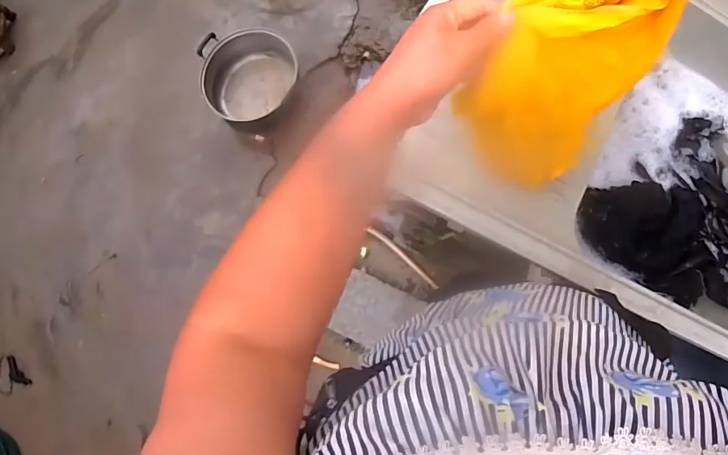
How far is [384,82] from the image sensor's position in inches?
14.63

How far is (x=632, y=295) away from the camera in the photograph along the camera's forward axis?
56.6 centimetres

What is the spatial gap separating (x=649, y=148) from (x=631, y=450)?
70.8 centimetres

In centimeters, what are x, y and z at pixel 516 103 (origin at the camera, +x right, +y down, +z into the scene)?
(14.4, -11.8, 44.8)

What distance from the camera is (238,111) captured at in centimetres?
175.0

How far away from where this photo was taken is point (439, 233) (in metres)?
1.54

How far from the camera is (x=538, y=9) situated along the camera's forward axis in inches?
14.71

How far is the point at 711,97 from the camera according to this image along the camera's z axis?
761 millimetres

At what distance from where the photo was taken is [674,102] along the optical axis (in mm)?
761

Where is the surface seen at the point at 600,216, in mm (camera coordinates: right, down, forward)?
(377, -14, 735)

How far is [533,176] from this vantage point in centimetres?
55.6

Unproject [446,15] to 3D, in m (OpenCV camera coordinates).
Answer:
(0.063, -0.173, 0.377)

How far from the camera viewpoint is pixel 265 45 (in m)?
1.75
